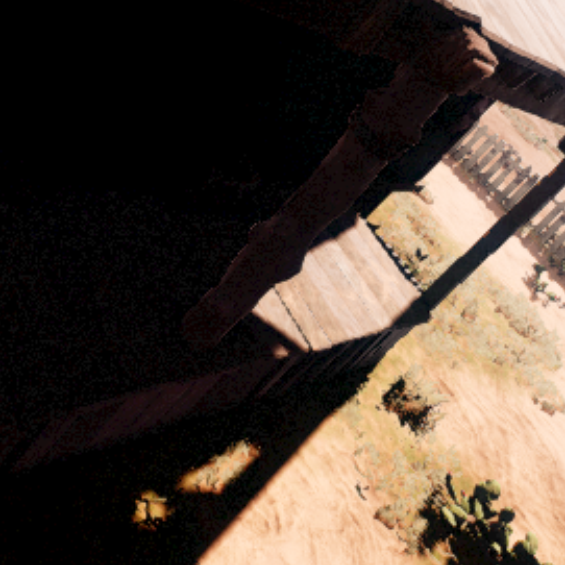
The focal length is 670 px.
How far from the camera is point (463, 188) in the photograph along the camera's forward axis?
1321 centimetres

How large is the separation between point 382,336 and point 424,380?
150 cm

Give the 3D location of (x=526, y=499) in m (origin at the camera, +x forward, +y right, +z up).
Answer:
(7.35, 2.59, -2.20)

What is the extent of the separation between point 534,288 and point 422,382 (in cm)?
515

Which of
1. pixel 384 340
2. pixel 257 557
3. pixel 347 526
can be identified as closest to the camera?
pixel 257 557

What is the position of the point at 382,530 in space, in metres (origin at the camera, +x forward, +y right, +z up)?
(5.79, 0.84, -1.92)

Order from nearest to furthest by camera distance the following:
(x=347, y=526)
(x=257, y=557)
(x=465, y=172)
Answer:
(x=257, y=557) < (x=347, y=526) < (x=465, y=172)

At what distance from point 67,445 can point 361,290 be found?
2830 mm

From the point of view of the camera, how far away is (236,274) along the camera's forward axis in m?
4.04

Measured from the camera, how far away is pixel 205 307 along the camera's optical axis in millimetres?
4226

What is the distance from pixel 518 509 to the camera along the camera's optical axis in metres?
7.09

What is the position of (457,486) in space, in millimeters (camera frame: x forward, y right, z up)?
(6707, 1701, -1875)

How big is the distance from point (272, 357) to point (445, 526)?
2.62m

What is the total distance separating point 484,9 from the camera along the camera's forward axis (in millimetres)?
2213

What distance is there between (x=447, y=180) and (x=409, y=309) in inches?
281

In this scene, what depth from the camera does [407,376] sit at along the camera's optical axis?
6975 mm

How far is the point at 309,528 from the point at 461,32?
13.9 feet

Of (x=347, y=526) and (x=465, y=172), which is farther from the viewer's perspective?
(x=465, y=172)

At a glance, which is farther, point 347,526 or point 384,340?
point 384,340

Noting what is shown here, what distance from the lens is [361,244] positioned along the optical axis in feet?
22.1

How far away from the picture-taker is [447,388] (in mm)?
7759

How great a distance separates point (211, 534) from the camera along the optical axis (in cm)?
481
